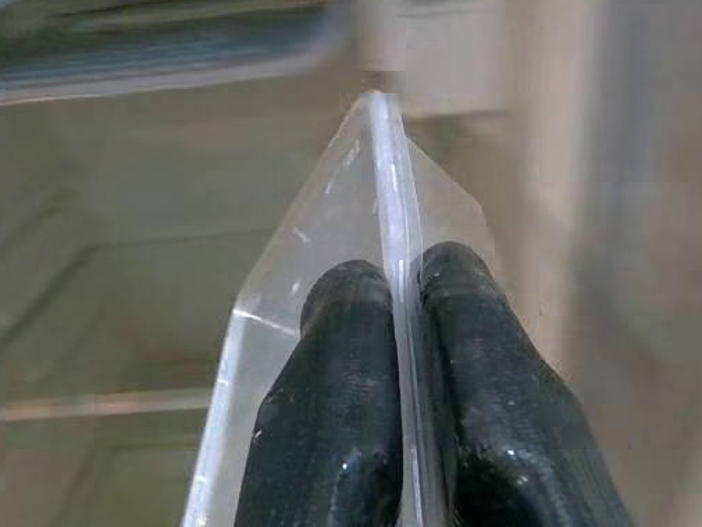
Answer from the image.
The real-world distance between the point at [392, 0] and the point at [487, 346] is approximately 17.9 centimetres.
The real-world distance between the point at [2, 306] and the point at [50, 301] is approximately 5.3 centimetres.
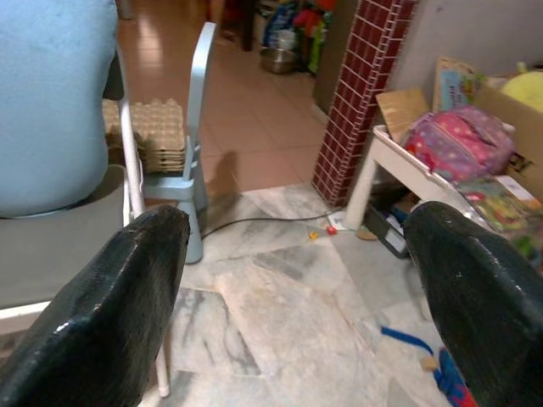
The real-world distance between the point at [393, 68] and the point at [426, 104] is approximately 14.6 centimetres.
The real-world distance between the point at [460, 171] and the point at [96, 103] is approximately 76.6 centimetres.
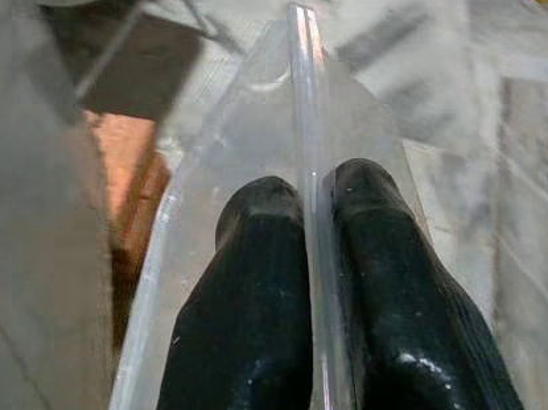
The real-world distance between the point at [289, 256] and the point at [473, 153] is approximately 105.5 centimetres.
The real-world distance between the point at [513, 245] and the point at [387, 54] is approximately 49.5 centimetres.
